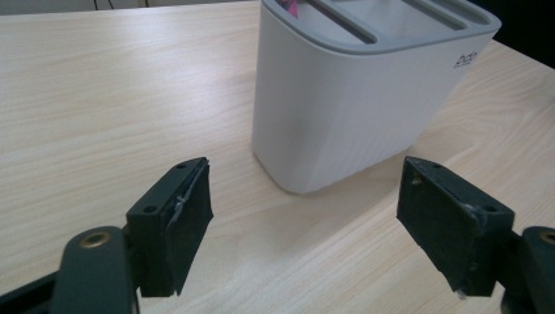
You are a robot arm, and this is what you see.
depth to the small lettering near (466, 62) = 0.178m
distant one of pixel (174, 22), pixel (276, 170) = Pixel (174, 22)
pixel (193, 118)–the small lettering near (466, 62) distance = 0.203m
